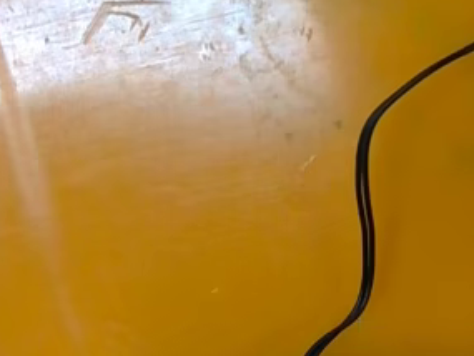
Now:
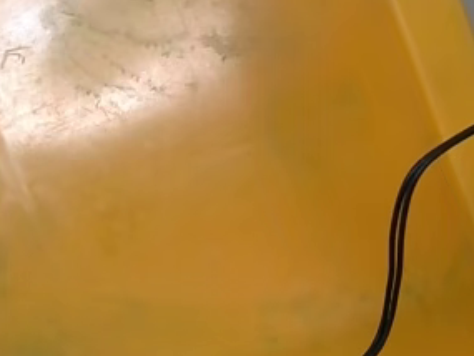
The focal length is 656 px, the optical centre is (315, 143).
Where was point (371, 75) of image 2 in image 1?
out of view
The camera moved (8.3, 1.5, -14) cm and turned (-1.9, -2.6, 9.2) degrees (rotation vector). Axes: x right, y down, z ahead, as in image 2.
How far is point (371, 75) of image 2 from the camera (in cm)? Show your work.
Match in image 1: out of view, so can't triangulate
Depth: about 22.7 cm
